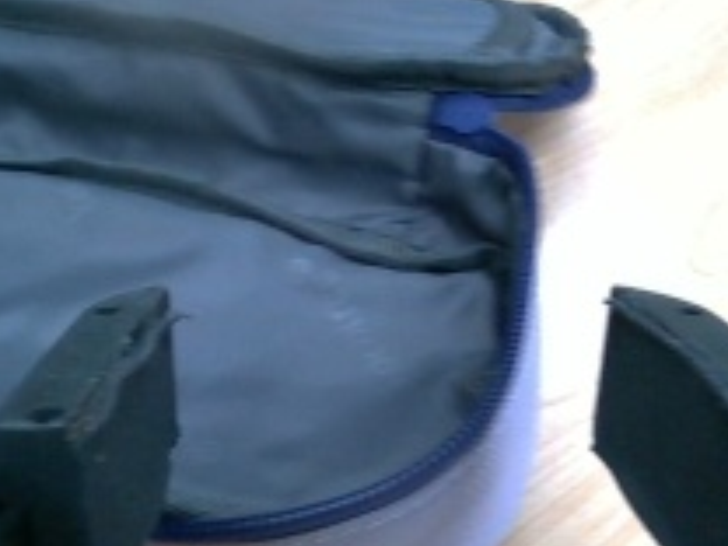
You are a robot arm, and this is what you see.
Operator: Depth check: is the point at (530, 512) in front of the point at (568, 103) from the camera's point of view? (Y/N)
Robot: Y
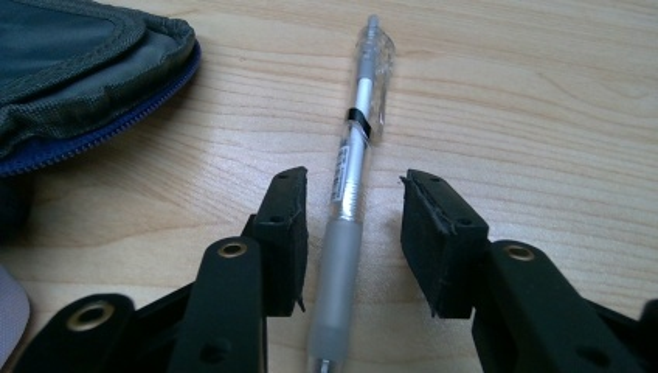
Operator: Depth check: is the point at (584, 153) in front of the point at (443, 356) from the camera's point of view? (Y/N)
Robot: N
